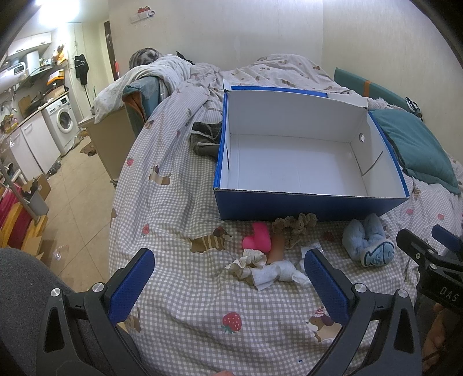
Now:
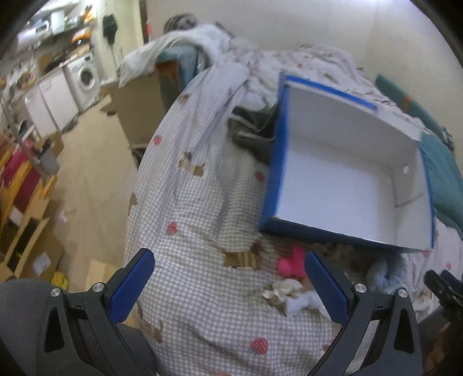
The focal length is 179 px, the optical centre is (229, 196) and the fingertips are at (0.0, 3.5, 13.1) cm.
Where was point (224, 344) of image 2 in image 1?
[195, 323]
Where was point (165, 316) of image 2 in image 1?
[141, 302]
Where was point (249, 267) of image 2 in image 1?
[212, 248]
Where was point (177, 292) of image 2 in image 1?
[150, 279]
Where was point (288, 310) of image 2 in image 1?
[256, 281]
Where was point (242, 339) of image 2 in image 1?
[213, 316]
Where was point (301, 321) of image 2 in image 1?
[275, 293]
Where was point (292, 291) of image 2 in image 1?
[254, 260]
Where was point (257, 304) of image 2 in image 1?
[224, 280]
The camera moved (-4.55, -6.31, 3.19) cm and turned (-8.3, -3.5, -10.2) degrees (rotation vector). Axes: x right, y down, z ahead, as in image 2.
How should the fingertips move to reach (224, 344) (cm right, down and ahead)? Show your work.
In image 1: (195, 323)
Lens distortion: too large to triangulate
Estimated depth ~ 15.9 cm
Right of the camera ~ -0.6 cm
Down from the camera ~ 17.8 cm
From the fingertips = (right, down, depth) - fingertips = (-0.6, 17.8, 15.9) - (0.0, 3.5, 13.1) = (-0.6, 14.3, 2.8) cm
If I closed now, would that point be between the fingertips? no
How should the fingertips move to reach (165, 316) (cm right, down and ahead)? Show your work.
In image 1: (141, 302)
Lens distortion: too large to triangulate
Estimated depth ~ 18.4 cm
Right of the camera ~ -8.3 cm
Down from the camera ~ 15.6 cm
From the fingertips = (right, down, depth) - fingertips = (-8.3, 15.6, 18.4) - (0.0, 3.5, 13.1) = (-8.3, 12.1, 5.3) cm
If I closed now, would that point be between the fingertips? no
